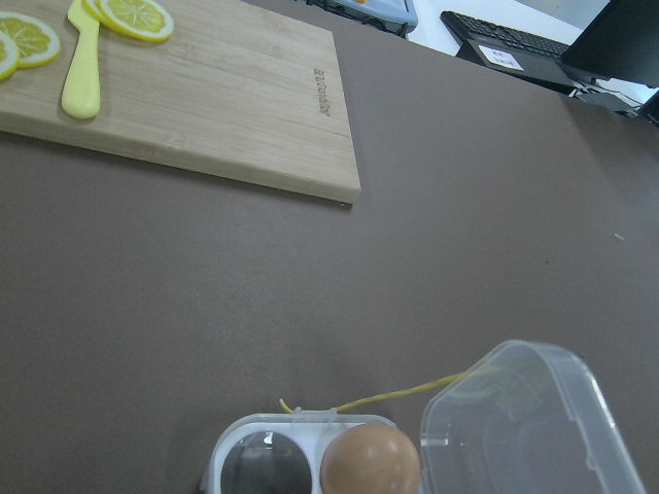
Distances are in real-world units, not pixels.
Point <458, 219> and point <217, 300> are 23.9 cm apart.
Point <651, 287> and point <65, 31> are 58.2 cm apart.
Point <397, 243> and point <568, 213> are 24.5 cm apart.
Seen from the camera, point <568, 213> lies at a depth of 51.4 cm.
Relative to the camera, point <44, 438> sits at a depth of 21.5 cm.
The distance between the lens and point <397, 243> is 38.1 cm.
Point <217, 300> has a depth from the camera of 29.0 cm.
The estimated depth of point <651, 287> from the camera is 49.0 cm.
